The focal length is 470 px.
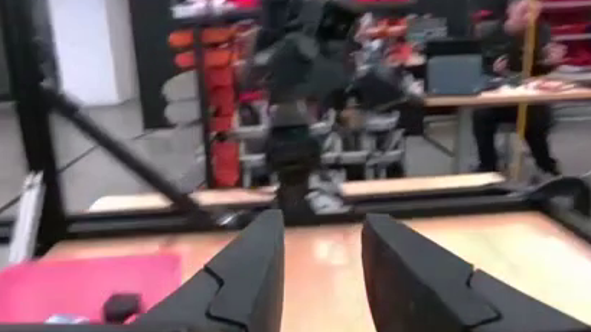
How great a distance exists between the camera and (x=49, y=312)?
0.481 m

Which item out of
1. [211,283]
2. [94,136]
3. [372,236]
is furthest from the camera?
[94,136]

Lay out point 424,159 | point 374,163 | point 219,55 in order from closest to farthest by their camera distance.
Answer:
point 374,163 → point 219,55 → point 424,159

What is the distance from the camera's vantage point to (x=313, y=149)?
26.28 inches

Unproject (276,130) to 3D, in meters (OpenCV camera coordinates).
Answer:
(-0.029, -0.051, 0.667)

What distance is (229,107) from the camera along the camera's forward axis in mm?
2616

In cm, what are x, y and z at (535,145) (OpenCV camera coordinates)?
(128.5, -11.4, 254.2)

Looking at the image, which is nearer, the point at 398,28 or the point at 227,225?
the point at 227,225

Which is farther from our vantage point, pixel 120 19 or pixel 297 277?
pixel 120 19

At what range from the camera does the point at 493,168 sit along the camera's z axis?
8.186ft

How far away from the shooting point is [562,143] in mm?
3722

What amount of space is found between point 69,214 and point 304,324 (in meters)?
0.453

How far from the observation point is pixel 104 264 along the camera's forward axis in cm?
47.8

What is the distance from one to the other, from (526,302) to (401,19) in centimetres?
228.3

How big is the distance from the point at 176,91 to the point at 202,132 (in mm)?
274

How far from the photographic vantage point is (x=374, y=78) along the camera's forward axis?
1.530 ft

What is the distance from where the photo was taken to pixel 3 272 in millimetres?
461

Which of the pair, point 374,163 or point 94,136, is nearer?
point 94,136

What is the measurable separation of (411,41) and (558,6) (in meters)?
2.381

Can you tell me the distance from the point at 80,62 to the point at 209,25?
278.7 cm

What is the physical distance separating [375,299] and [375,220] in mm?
16

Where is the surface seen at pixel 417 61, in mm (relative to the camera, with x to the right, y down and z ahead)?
(600, -518, 2313)

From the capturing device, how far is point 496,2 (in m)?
4.340
